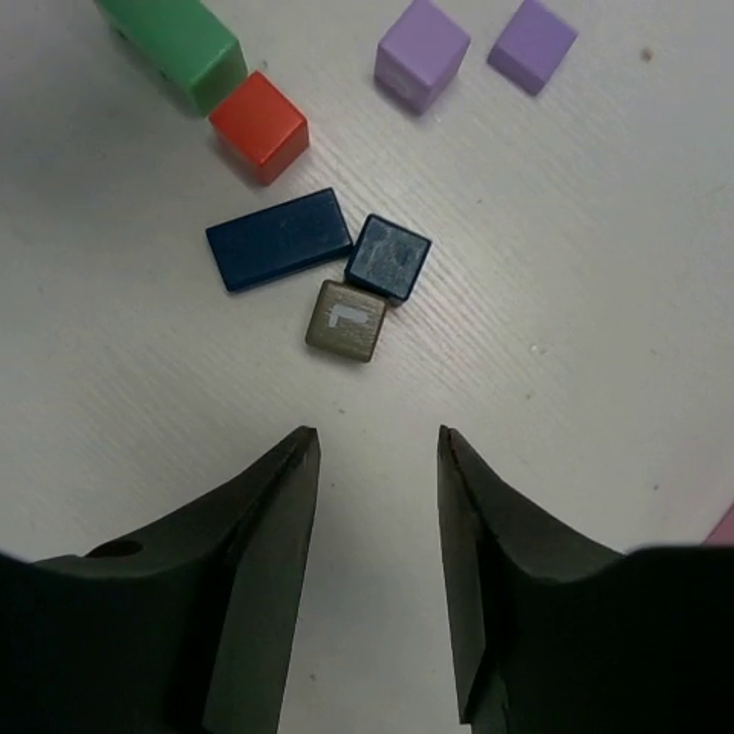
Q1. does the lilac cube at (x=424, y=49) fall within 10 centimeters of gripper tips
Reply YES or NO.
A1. NO

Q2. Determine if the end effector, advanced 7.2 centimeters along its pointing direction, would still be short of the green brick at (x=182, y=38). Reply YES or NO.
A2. YES

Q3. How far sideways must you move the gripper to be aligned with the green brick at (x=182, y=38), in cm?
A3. left: 8.5 centimeters

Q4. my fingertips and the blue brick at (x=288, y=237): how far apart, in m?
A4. 0.146 meters

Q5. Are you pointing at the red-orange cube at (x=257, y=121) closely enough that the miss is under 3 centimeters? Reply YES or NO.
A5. NO

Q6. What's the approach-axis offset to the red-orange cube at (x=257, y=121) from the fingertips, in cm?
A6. 15.7 centimeters

